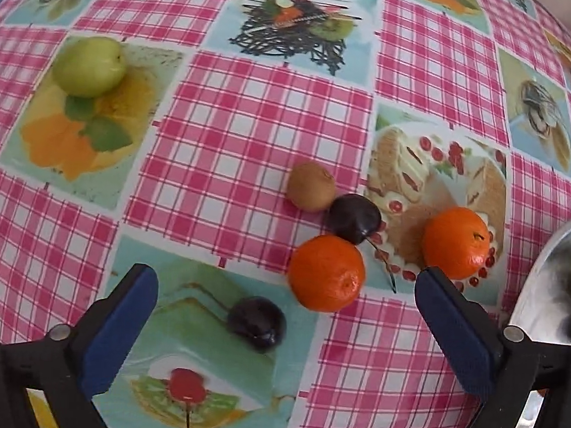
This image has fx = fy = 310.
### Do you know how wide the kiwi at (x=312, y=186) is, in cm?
2.5 centimeters.

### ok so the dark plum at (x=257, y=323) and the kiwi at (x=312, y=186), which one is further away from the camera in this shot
The kiwi.

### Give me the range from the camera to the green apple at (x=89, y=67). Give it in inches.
5.8 inches.

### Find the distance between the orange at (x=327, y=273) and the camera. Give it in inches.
5.0 inches.

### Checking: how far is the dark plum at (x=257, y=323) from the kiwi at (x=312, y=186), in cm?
6.8 centimeters.

